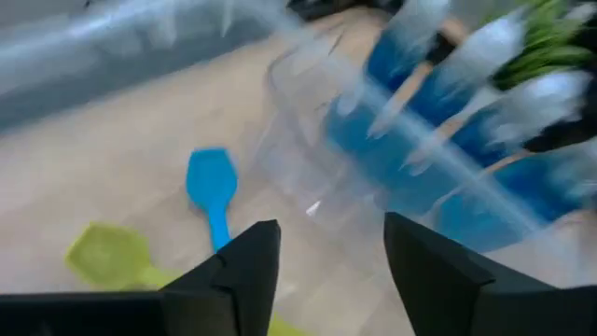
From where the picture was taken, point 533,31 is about 0.308 m away.
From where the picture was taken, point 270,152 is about 0.298 m away.
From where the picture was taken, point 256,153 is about 0.292 m away.
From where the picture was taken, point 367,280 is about 0.262 m away.
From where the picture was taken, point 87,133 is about 0.253 m away.
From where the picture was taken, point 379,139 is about 0.283 m away.
